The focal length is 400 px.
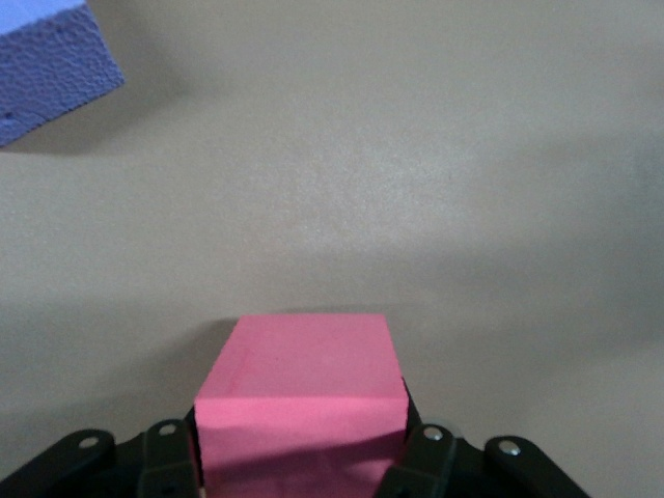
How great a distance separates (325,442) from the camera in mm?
113

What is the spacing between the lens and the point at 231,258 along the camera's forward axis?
0.631ft

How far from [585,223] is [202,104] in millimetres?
239

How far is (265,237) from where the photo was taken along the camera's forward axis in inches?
7.74

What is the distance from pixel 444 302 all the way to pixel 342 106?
0.12 metres

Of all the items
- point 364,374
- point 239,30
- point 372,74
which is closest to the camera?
point 364,374

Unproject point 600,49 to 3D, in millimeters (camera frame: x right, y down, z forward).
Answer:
(173, -133, 260)

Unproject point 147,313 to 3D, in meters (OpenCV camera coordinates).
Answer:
(-0.085, 0.027, 0.181)

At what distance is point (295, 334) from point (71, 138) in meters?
0.13

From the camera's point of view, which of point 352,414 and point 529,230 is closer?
point 352,414

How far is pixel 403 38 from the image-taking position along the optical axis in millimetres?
218

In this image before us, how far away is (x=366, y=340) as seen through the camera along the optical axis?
0.15 metres

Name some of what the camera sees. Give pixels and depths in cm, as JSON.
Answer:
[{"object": "red foam cube", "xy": [299, 408], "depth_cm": 11.0}]

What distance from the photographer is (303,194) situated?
20.2 centimetres

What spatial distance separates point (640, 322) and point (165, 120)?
317 mm

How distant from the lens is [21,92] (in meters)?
0.14

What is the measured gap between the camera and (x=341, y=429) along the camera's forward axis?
11.2 centimetres

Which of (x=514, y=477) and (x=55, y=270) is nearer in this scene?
(x=514, y=477)
